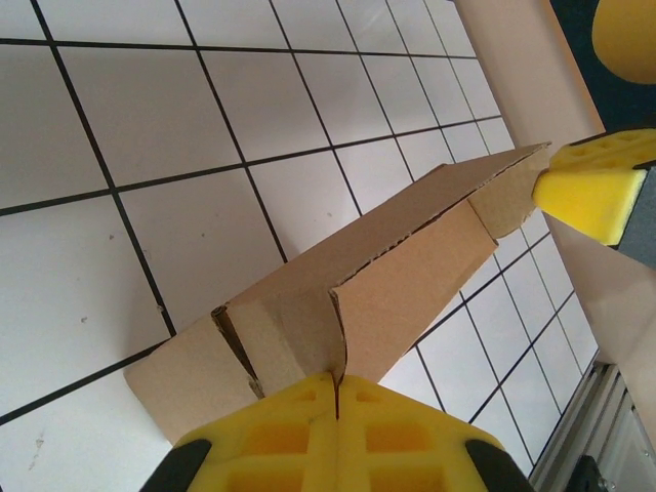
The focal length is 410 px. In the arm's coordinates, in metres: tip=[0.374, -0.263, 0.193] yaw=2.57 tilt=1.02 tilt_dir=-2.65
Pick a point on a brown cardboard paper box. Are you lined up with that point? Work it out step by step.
Brown cardboard paper box: at (374, 284)
Spot straight below the gripper: (128, 402)
Error right in the picture ~ 0.036 m
Error up in the picture ~ 0.039 m
Picture right, in the arm's axes = (cos(yaw), sin(yaw)) = (cos(2.57), sin(2.57)) = (-0.841, 0.541)
Picture up, in the arm's axes = (-sin(yaw), cos(yaw)) = (-0.541, -0.841)
Move = error right * picture right + error up * picture up = 0.036 * (-0.841, 0.541) + 0.039 * (-0.541, -0.841) = (-0.051, -0.013) m
Goal = tip + move = (0.374, -0.263) + (-0.051, -0.013) = (0.323, -0.276) m
Distance to move = sqrt((-0.051)**2 + (-0.013)**2) = 0.053 m
Lined up (within 0.02 m)? 0.053 >= 0.02, so no
